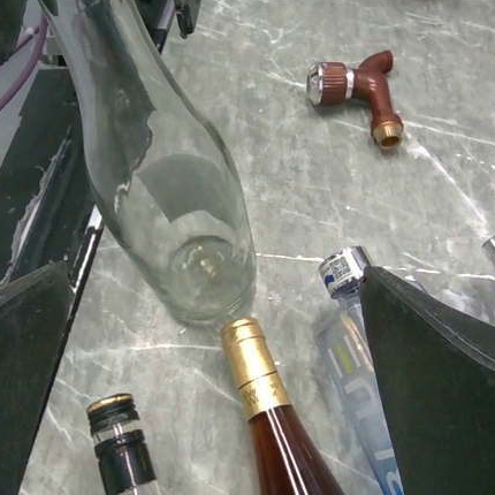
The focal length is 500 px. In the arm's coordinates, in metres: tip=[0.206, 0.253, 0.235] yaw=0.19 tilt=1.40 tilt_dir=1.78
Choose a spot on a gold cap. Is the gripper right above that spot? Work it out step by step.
Gold cap: at (264, 386)
Where the gripper would land: (257, 396)
Error right in the image ≈ 0.004 m
Error up in the image ≈ 0.006 m
Image right, in the arm's axes = (cos(yaw), sin(yaw)) = (cos(0.19), sin(0.19)) = (0.982, 0.189)
Image up, in the arm's axes = (-sin(yaw), cos(yaw)) = (-0.189, 0.982)
Move = error right × image right + error up × image up = 0.004 × (0.982, 0.189) + 0.006 × (-0.189, 0.982) = (0.003, 0.007) m
Target = tip + move = (0.206, 0.253) + (0.003, 0.007) = (0.209, 0.260) m
Length of the move = √(0.003² + 0.007²) = 0.008 m
Lined up (within 0.02 m)? 0.008 < 0.02, so yes
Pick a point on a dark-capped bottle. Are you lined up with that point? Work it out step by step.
Dark-capped bottle: at (121, 436)
Where the gripper would land: (257, 396)
Error right in the image ≈ -0.076 m
Error up in the image ≈ -0.024 m
Image right, in the arm's axes = (cos(yaw), sin(yaw)) = (cos(0.19), sin(0.19)) = (0.982, 0.189)
Image up, in the arm's axes = (-sin(yaw), cos(yaw)) = (-0.189, 0.982)
Move = error right × image right + error up × image up = -0.076 × (0.982, 0.189) + (-0.024) × (-0.189, 0.982) = (-0.070, -0.038) m
Target = tip + move = (0.206, 0.253) + (-0.070, -0.038) = (0.136, 0.215) m
Length of the move = √((-0.070)² + (-0.038)²) = 0.080 m
Lined up (within 0.02 m)? 0.080 ≥ 0.02, so no
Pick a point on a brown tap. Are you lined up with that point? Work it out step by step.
Brown tap: at (360, 88)
Where the gripper would land: (257, 396)
Error right in the image ≈ 0.097 m
Error up in the image ≈ 0.267 m
Image right, in the arm's axes = (cos(yaw), sin(yaw)) = (cos(0.19), sin(0.19)) = (0.982, 0.189)
Image up, in the arm's axes = (-sin(yaw), cos(yaw)) = (-0.189, 0.982)
Move = error right × image right + error up × image up = 0.097 × (0.982, 0.189) + 0.267 × (-0.189, 0.982) = (0.045, 0.281) m
Target = tip + move = (0.206, 0.253) + (0.045, 0.281) = (0.251, 0.534) m
Length of the move = √(0.045² + 0.281²) = 0.285 m
Lined up (within 0.02 m)? 0.285 ≥ 0.02, so no
